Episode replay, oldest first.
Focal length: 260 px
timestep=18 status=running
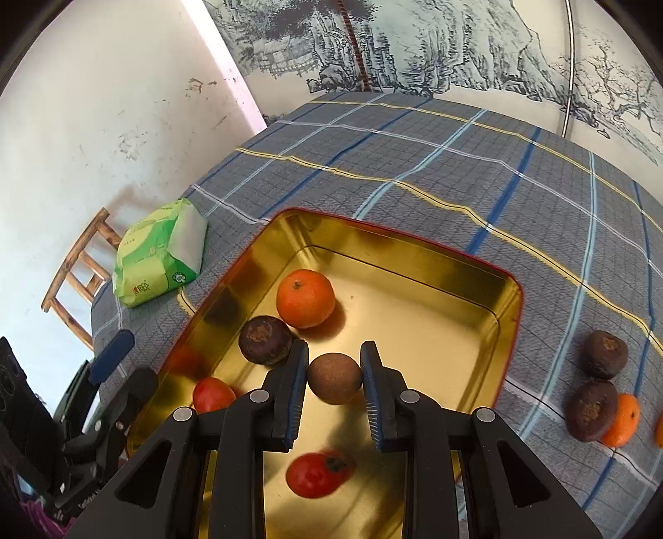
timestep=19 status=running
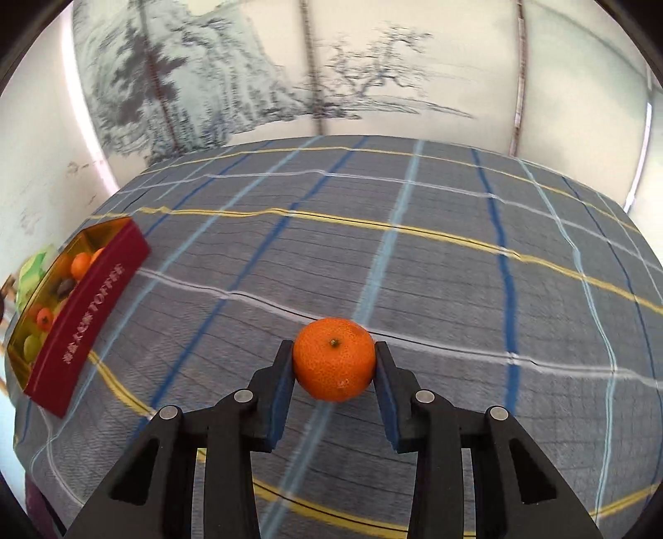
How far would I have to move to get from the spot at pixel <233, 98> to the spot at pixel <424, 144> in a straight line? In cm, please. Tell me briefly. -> I'd say 52.1 centimeters.
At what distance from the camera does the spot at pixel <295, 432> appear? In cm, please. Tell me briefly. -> It's 11.7 centimeters away.
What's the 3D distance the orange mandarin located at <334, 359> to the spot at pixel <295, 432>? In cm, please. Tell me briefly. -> They're about 5.5 centimeters apart.
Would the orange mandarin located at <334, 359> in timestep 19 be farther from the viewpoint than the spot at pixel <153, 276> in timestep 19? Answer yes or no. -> no
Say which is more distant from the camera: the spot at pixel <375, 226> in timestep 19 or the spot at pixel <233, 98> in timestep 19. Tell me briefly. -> That would be the spot at pixel <233, 98> in timestep 19.
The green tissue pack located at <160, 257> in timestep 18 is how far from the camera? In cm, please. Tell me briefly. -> Approximately 21.6 centimeters.
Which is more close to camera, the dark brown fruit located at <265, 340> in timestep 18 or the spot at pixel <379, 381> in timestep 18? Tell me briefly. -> Should be the spot at pixel <379, 381> in timestep 18.
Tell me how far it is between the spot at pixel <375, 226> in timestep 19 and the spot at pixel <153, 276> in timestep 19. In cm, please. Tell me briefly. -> About 23.0 centimeters.
